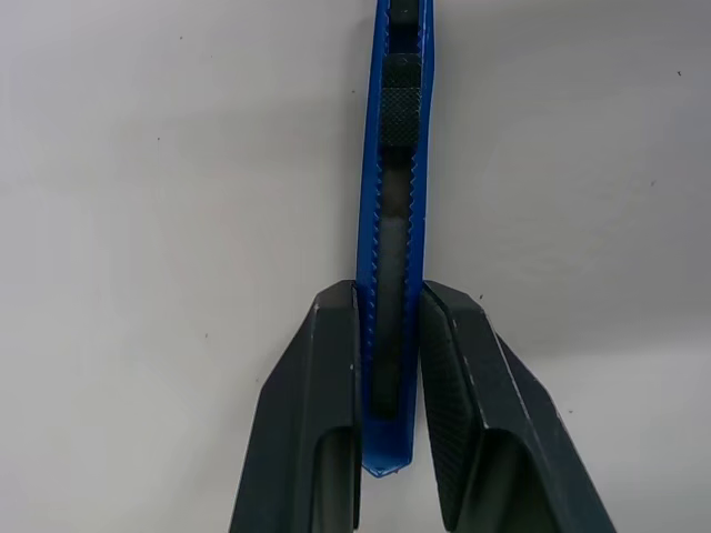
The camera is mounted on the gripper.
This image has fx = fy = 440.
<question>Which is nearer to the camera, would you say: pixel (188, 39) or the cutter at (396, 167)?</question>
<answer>The cutter at (396, 167)</answer>
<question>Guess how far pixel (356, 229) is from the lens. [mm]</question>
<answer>107 mm</answer>
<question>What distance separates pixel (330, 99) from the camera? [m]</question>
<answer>0.115 m</answer>
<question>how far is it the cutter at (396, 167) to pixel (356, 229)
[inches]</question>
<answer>0.7 in</answer>
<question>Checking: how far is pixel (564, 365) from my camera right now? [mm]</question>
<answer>100 mm</answer>
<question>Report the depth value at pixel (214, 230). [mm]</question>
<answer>114 mm</answer>
